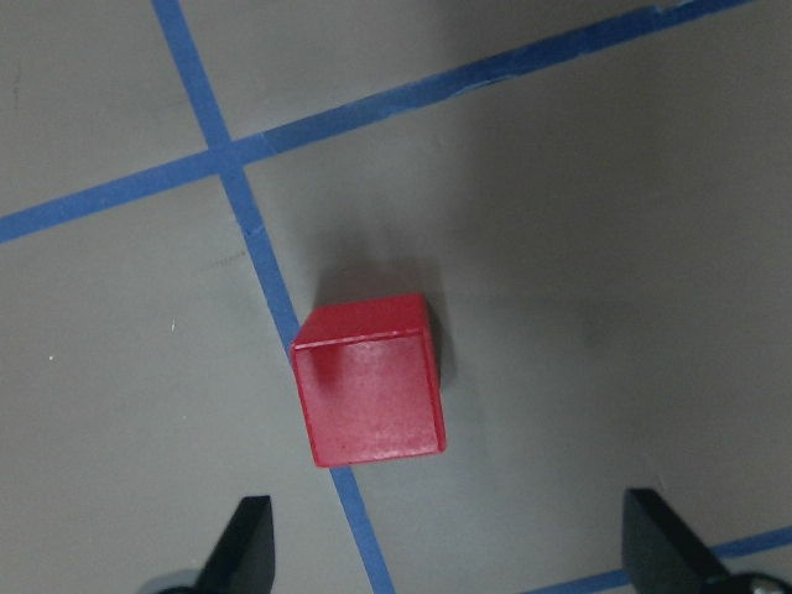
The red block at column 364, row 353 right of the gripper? nope
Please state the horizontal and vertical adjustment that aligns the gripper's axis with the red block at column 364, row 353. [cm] 2.5 centimetres left, 3.4 centimetres up
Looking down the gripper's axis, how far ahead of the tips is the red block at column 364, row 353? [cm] approximately 4.2 centimetres
